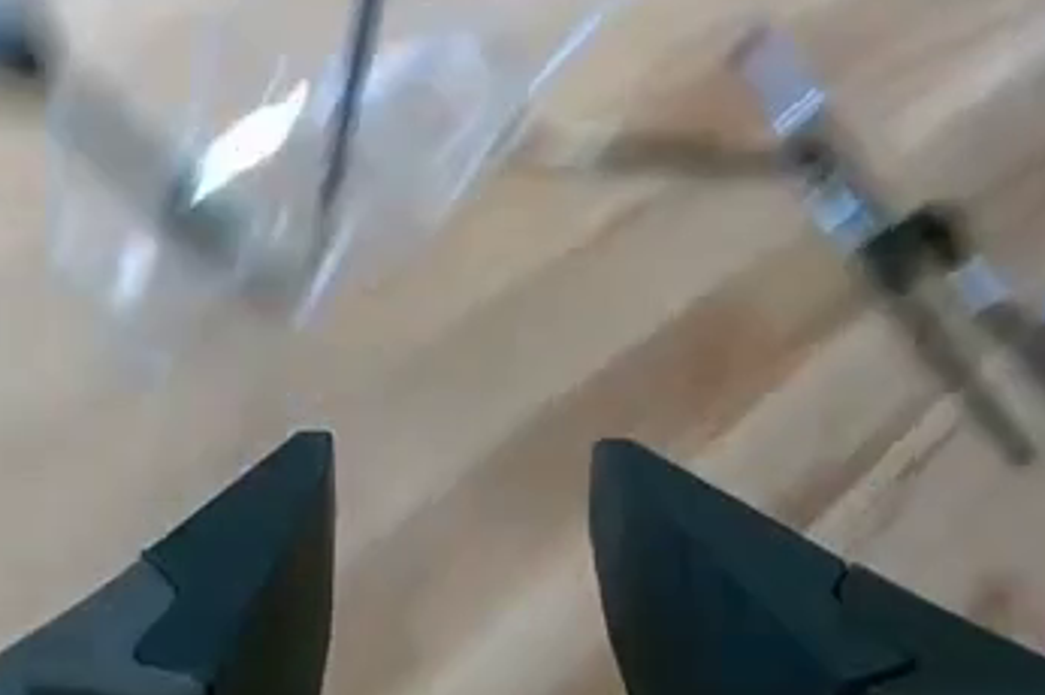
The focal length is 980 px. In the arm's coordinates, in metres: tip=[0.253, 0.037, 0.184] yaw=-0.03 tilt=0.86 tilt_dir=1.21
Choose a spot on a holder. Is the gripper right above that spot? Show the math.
Holder: at (294, 173)
Spot straight below the gripper: (192, 668)
Offset right in the image ≈ 0.021 m
Offset up in the image ≈ 0.167 m
Image right, in the arm's axes = (cos(yaw), sin(yaw)) = (cos(-0.03), sin(-0.03)) = (1.000, -0.030)
Image up, in the arm's axes = (-sin(yaw), cos(yaw)) = (0.030, 1.000)
Move = offset right × image right + offset up × image up = 0.021 × (1.000, -0.030) + 0.167 × (0.030, 1.000) = (0.026, 0.166) m
Target = tip + move = (0.253, 0.037) + (0.026, 0.166) = (0.279, 0.203) m
Distance to move = √(0.026² + 0.166²) = 0.168 m
Lined up (within 0.02 m)? 0.168 ≥ 0.02, so no
